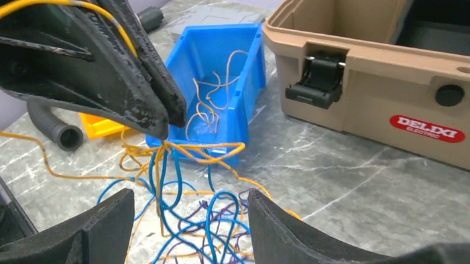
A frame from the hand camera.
(1) left or right: which way must the tan case near (386, 110) shift to be centred horizontally in the frame?
Solution: Left.
(2) gripper needs to line up with the red oval label near (447, 134). which way should it move sideways, left or right?
Solution: Right.
